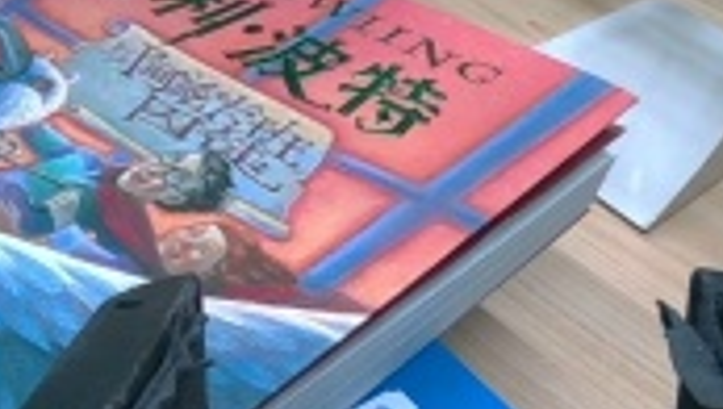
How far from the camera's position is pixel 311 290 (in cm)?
15.7

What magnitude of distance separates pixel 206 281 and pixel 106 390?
0.083 meters

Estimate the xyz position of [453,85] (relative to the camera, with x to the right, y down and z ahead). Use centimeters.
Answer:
(2.0, -2.6, 20.3)

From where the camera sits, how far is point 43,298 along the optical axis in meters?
0.154

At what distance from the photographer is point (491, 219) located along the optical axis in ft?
0.562

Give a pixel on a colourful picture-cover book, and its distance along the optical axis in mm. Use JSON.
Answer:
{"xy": [6, 123], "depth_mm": 188}

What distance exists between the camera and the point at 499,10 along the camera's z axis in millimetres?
361

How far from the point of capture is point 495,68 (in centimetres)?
20.7

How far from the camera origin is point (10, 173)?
0.177m

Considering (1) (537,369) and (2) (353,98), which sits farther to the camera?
(1) (537,369)

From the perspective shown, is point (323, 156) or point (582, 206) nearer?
point (323, 156)

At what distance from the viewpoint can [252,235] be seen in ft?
0.549

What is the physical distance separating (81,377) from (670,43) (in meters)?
0.326

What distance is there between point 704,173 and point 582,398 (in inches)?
3.76

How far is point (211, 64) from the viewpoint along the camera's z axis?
20.9 cm

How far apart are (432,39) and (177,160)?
70 mm

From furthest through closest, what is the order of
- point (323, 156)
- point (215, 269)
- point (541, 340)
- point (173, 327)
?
point (541, 340) > point (323, 156) > point (215, 269) > point (173, 327)

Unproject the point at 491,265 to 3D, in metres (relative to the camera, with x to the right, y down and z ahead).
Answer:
(0.026, 0.012, 0.184)
